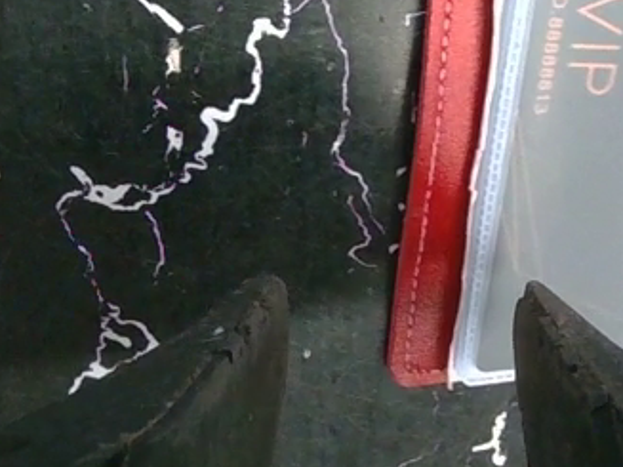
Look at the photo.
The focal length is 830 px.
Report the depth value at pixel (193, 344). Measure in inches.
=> 4.5 in
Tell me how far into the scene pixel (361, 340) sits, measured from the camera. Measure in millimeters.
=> 177 mm
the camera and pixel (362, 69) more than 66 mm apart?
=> Yes
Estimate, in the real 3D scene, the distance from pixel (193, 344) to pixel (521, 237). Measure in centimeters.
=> 7.3 cm
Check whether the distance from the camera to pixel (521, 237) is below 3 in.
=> No
